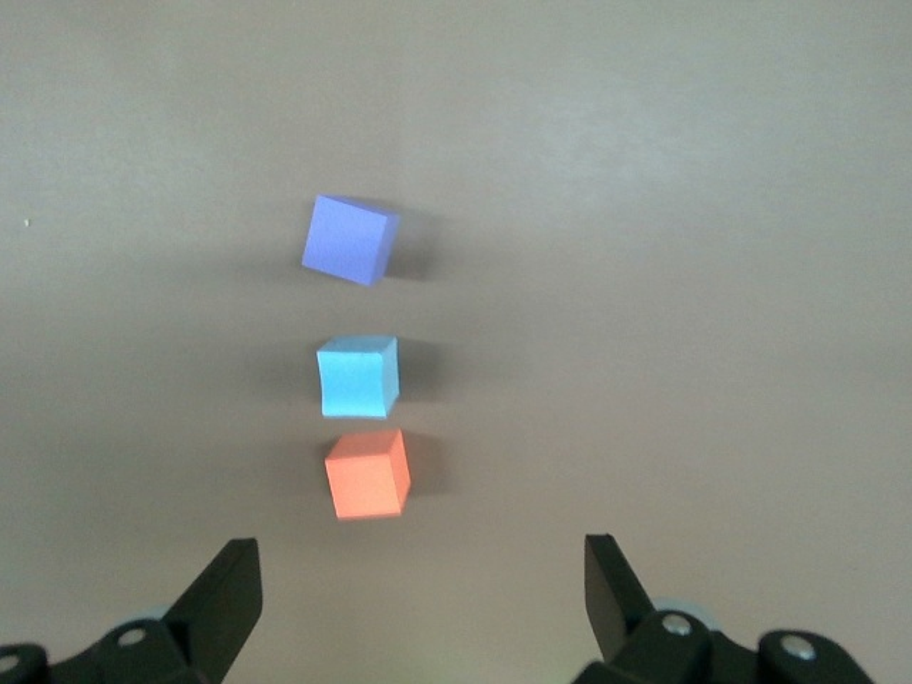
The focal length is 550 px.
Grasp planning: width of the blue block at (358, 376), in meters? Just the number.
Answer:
0.076
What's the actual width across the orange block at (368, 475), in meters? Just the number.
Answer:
0.085
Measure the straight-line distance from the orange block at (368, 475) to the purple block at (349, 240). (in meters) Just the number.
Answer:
0.218
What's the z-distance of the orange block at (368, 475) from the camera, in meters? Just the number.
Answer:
0.520
